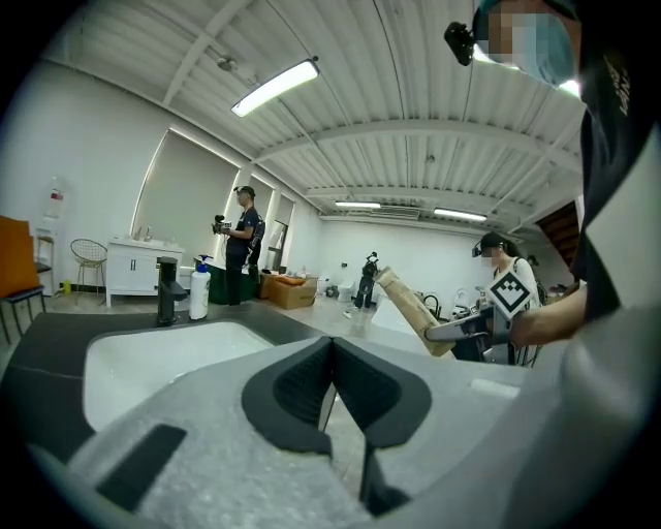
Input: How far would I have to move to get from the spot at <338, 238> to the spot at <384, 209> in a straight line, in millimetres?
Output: Estimated: 1811 mm.
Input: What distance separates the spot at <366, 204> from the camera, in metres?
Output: 3.708 m.
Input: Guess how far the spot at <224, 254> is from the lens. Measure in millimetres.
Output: Depth: 2718 mm.
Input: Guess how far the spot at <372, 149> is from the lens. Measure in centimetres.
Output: The camera is 222.8 cm from the spot at <372, 149>.
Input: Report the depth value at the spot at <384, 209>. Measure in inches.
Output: The depth is 158.3 in.
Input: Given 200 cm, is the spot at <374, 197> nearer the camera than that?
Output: No
